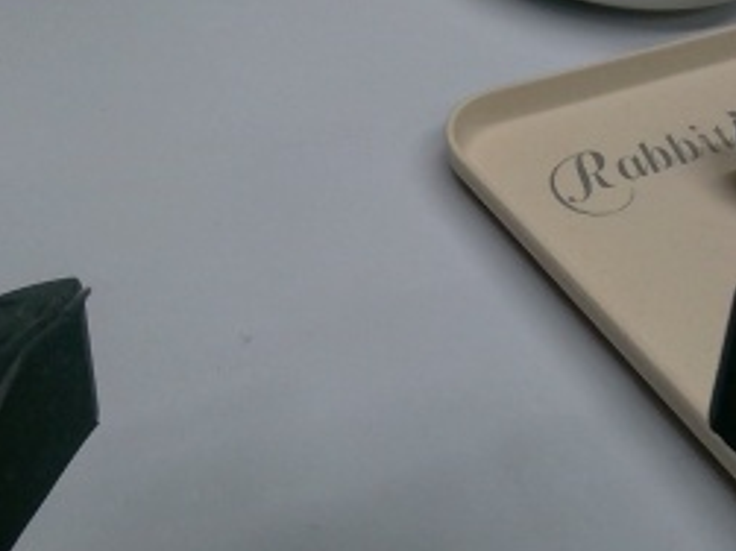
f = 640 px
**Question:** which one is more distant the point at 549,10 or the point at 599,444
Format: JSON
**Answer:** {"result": "point at 549,10"}

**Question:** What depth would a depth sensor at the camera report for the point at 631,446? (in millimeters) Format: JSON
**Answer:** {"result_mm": 166}

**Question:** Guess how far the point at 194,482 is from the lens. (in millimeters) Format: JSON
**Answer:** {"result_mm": 155}

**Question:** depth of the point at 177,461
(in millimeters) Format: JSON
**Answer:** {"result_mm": 159}

